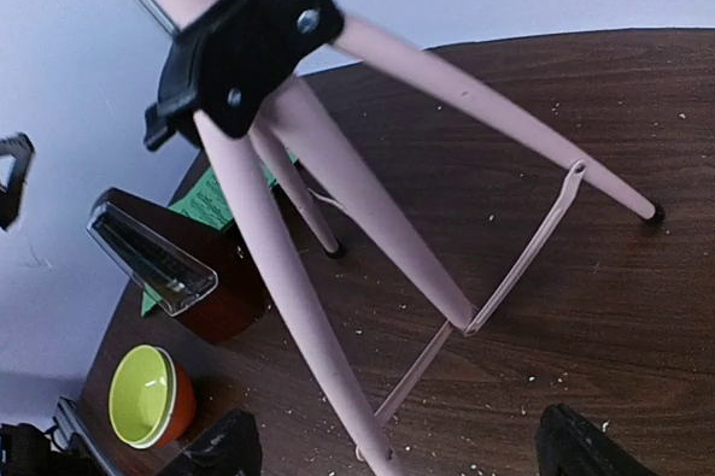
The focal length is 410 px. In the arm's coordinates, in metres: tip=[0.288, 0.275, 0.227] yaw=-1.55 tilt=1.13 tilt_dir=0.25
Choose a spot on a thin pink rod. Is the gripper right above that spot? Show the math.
Thin pink rod: pixel (387, 53)
Going straight down, the gripper lands at: (531, 458)
Gap right in the picture ≈ 0.016 m (measured in the arm's xy plane; from this camera angle, the point appears left of the landing spot)
Gap up in the picture ≈ 0.105 m
Picture right, in the arm's axes = (cos(yaw), sin(yaw)) = (cos(-1.55), sin(-1.55)) = (0.021, -1.000)
Picture up, in the arm's axes = (-sin(yaw), cos(yaw)) = (1.000, 0.021)
Move = gap right · picture right + gap up · picture up = 0.016 · (0.021, -1.000) + 0.105 · (1.000, 0.021) = (0.105, -0.014) m
New position = tip + move = (0.288, 0.275) + (0.105, -0.014) = (0.393, 0.261) m
Length of the move = √(0.105² + (-0.014)²) = 0.106 m
Lined up (within 0.02 m)? 0.106 ≥ 0.02, so no
